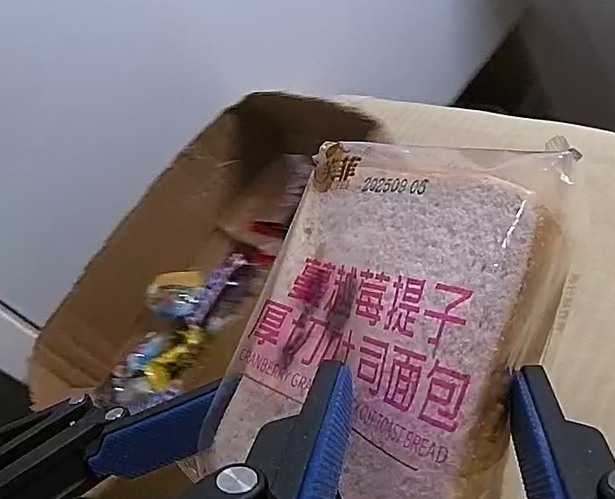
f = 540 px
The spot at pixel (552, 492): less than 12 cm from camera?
yes
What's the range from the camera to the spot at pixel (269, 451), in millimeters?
93 mm
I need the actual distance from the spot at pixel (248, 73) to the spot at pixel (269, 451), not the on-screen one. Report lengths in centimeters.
37.5 cm
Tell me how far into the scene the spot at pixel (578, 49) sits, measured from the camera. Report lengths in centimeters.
57.9 cm
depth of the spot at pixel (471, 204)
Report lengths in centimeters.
12.3 cm
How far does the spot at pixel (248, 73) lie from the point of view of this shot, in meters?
0.421 m
